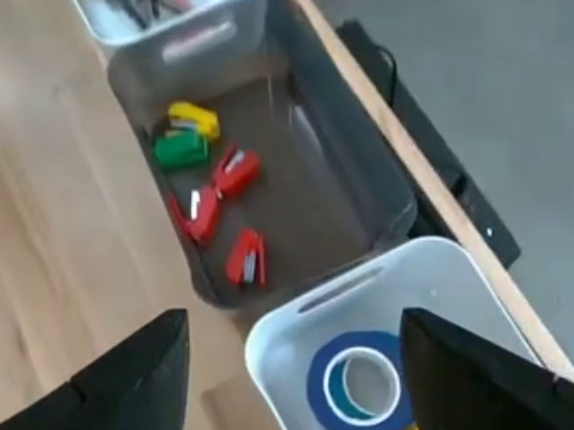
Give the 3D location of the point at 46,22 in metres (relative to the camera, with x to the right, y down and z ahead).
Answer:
(-0.209, -0.167, 0.464)

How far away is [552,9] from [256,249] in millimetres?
1587

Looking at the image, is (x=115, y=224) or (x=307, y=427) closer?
(x=307, y=427)

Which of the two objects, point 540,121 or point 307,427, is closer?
point 307,427

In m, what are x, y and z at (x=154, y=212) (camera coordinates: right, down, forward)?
(-0.099, -0.002, 0.400)

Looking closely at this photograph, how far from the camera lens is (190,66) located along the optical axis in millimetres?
408

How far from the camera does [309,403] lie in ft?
1.126

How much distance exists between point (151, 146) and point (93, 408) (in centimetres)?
36.0

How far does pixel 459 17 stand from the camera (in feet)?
5.258

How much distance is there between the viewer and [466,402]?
0.080 m

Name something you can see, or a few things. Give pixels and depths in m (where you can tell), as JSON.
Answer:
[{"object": "grey bin", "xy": [376, 185], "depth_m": 0.372}, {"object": "white bin", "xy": [283, 346]}]

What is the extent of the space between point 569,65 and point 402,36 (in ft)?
1.500

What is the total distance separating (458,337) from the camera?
9.1 centimetres

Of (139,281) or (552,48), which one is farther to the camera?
(552,48)

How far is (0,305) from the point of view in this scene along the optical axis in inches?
14.56

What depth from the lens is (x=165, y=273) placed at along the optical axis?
382mm

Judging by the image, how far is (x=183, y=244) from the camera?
36.5 centimetres

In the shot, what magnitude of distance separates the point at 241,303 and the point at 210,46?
18.9 cm
